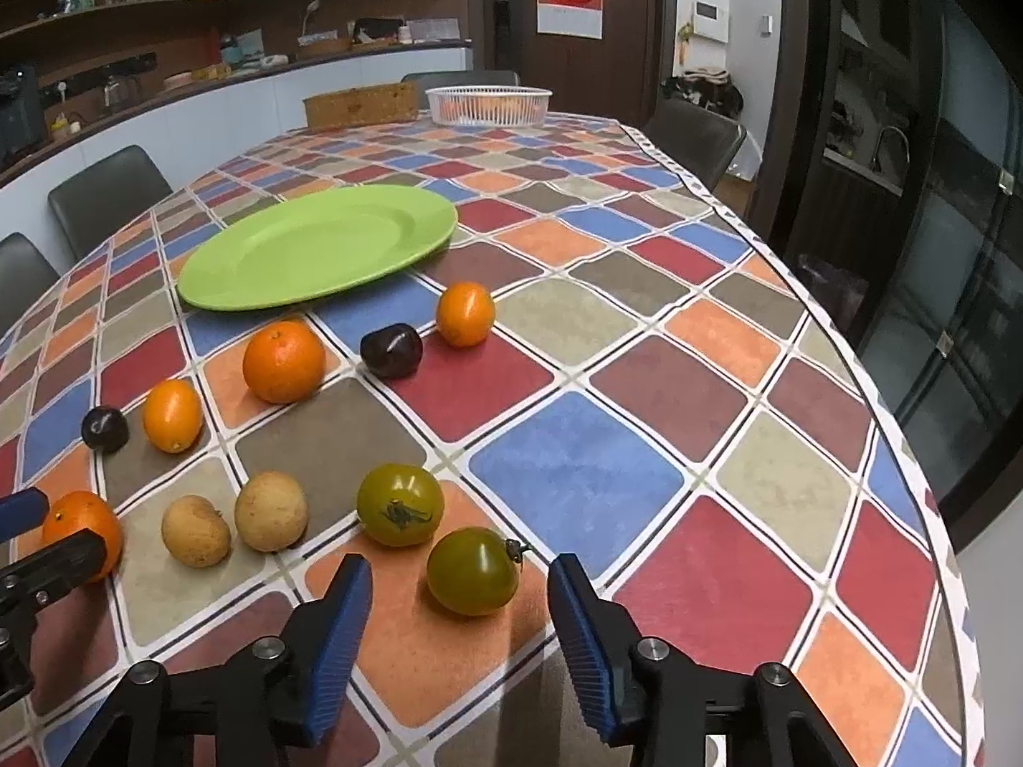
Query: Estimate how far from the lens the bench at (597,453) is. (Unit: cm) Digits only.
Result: 17.9
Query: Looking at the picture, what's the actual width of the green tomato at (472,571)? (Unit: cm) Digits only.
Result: 2.9
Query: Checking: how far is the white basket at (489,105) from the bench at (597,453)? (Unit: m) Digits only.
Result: 0.828
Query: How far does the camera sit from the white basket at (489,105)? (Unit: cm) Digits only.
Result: 67.5
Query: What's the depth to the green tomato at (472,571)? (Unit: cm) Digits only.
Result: 12.6
